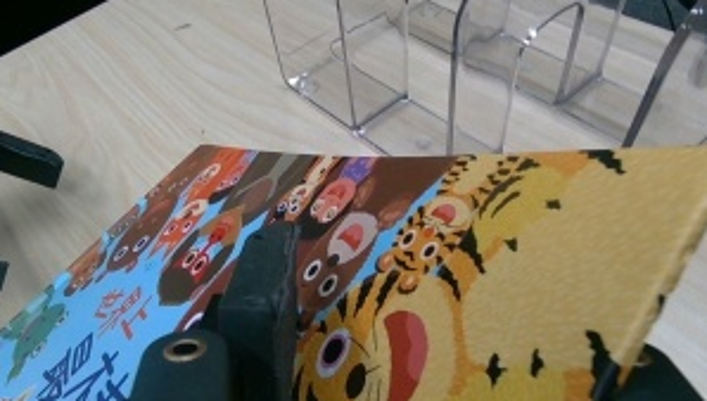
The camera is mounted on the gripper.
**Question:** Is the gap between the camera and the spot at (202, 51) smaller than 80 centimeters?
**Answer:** yes

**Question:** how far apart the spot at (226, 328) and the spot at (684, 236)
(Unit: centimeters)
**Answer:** approximately 6.5 centimeters

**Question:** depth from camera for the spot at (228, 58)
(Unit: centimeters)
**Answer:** approximately 41.6 centimeters

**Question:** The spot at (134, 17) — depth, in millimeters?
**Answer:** approximately 479 millimeters

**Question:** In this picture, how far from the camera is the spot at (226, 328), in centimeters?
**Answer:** approximately 7.8 centimeters

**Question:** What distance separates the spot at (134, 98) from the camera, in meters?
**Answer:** approximately 0.397 meters

